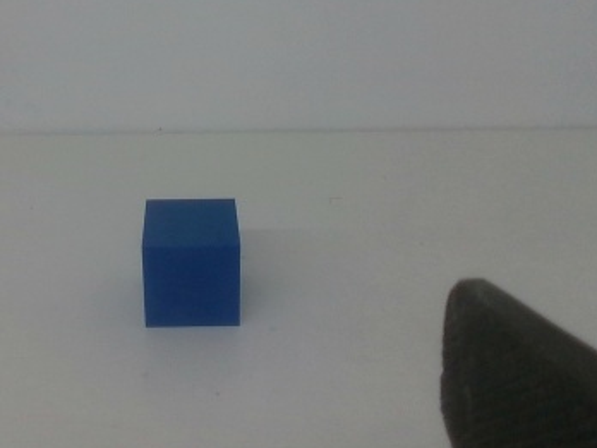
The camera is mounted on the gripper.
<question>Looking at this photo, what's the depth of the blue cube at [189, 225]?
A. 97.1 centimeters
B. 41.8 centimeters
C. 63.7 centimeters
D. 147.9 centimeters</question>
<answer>B</answer>
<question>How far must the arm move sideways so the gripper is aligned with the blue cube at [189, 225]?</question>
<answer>Left: 0.5 centimeters</answer>
